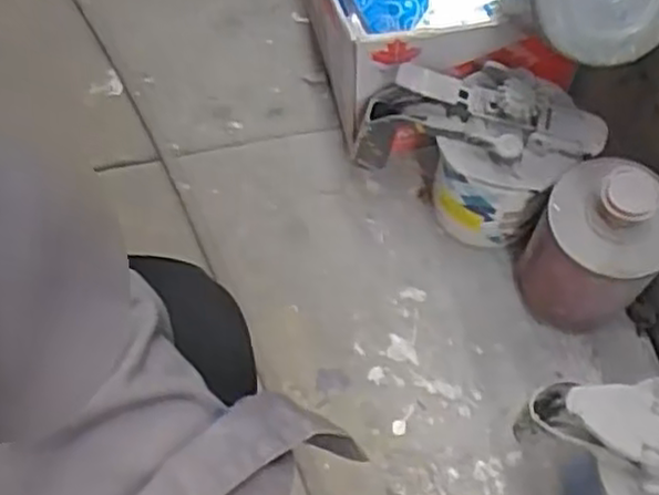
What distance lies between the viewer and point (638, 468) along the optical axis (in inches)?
21.41

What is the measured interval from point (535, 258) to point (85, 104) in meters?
0.512

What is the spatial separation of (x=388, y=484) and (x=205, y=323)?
0.317 m

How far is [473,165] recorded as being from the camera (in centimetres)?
66.4

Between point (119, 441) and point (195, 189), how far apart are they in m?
0.517

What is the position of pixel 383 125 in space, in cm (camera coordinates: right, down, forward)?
(4.7, -10.5, 69.6)

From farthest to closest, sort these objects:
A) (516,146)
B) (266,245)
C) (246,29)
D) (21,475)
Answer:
1. (246,29)
2. (266,245)
3. (516,146)
4. (21,475)

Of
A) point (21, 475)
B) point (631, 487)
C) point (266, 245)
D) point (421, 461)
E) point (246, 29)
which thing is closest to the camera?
point (21, 475)

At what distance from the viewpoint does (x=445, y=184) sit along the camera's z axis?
705mm

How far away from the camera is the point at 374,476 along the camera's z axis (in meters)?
0.700

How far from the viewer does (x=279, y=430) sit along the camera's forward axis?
33.4cm

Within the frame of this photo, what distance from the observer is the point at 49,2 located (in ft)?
3.021

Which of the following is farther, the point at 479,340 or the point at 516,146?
the point at 479,340

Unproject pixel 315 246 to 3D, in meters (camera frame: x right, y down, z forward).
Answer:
(-0.014, -0.001, 0.791)

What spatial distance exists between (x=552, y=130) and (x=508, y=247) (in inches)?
6.29

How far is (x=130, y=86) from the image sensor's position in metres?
0.873

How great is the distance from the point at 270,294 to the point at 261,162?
0.144 m

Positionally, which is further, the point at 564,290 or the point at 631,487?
the point at 564,290

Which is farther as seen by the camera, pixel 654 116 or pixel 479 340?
pixel 479 340

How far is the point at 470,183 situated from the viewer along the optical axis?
2.227 feet

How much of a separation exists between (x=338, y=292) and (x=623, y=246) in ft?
0.867

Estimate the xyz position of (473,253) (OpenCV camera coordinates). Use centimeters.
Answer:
(13.6, 0.5, 77.4)

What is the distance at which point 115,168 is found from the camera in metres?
0.858
